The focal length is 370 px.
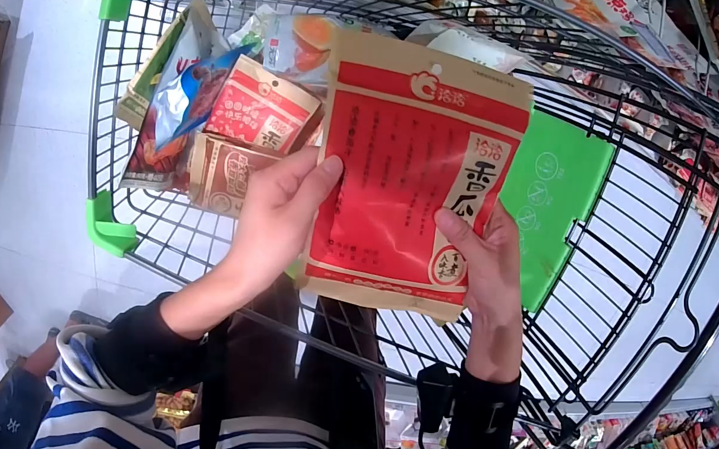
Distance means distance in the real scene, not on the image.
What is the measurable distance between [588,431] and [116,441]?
2.339 meters

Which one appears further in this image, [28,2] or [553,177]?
[28,2]

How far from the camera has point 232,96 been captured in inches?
19.03

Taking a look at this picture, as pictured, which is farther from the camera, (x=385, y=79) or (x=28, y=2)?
(x=28, y=2)

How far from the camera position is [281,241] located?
0.746 feet

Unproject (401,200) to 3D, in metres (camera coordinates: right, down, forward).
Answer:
(0.029, -0.017, 0.253)

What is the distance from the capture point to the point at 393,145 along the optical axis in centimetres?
23.7

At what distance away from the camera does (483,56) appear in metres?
0.484

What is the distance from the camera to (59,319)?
1.182 m

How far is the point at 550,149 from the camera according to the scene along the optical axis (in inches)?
18.06

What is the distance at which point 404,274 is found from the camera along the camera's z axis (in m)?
0.278

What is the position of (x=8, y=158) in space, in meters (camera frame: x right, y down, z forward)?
(-1.193, -0.282, 0.822)

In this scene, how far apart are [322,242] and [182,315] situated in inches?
4.58

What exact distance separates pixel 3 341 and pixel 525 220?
2.283 meters

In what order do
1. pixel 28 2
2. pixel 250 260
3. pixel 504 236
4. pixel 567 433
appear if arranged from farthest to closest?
pixel 28 2 → pixel 567 433 → pixel 504 236 → pixel 250 260

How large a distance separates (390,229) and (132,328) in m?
0.214

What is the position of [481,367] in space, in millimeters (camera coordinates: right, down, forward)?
(112, 121, 294)

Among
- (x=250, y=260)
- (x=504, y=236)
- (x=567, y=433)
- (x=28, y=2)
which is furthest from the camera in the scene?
(x=28, y=2)

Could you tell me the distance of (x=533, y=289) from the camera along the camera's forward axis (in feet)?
1.552

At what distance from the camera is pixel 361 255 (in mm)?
268

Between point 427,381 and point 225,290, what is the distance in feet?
0.635

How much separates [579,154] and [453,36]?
231mm
